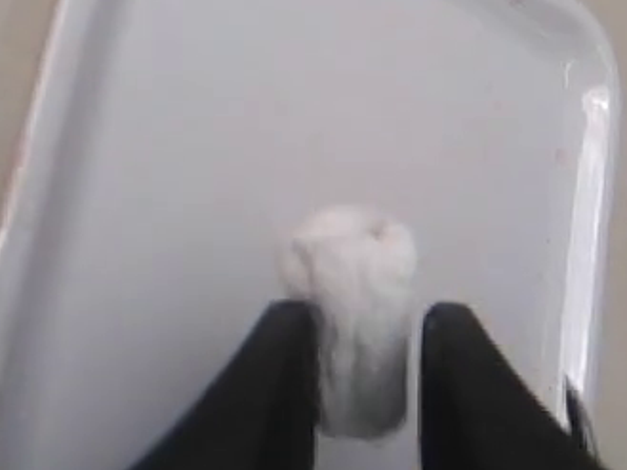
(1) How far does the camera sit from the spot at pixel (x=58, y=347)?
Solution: 18.0 cm
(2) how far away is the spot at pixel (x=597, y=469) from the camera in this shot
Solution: 8.3 cm
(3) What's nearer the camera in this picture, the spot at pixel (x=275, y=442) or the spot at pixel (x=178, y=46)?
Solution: the spot at pixel (x=275, y=442)
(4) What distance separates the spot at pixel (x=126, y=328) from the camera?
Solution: 18.8 cm
